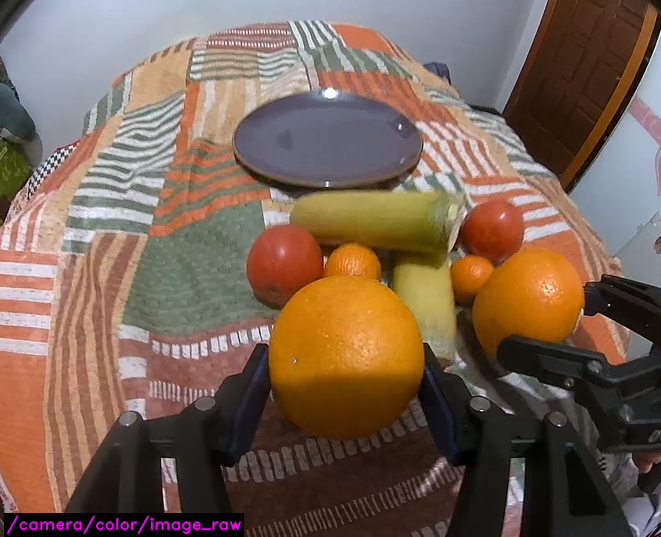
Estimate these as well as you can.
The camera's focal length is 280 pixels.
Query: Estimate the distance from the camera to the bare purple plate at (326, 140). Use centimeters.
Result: ~27.1 cm
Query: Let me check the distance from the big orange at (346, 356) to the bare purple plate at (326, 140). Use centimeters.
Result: ~24.6 cm
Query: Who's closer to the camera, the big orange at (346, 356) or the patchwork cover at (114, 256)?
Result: the big orange
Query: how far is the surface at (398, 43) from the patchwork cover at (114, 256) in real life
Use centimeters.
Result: ~161.7 cm
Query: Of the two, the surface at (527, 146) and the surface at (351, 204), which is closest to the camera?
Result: the surface at (351, 204)
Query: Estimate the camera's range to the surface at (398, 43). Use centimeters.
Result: ~111.9 cm
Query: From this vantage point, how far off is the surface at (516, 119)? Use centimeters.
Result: ~154.4 cm
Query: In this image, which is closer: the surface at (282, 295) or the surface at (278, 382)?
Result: the surface at (278, 382)
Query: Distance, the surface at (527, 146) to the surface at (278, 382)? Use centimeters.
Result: ~227.1 cm
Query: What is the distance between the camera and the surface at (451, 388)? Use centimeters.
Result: ~8.0 cm
